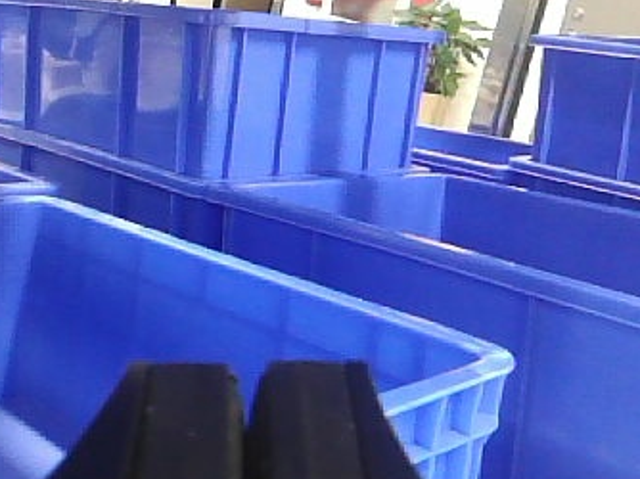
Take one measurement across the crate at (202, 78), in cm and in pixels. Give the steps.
Real span ≈ 15.1 cm
Opposite edges: (194, 175), (208, 9)
Span in the image = sqrt((208 - 194)^2 + (175 - 9)^2) = 167 px
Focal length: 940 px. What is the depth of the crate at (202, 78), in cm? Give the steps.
Distance = focal length * real span / span in the image = 940 * 15.1 / 167 = 85.0 cm
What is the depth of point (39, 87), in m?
1.022
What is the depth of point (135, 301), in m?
0.598
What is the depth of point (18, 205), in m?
0.674
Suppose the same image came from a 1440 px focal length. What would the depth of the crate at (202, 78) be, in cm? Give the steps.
Distance = focal length * real span / span in the image = 1440 * 15.1 / 167 = 130.2 cm
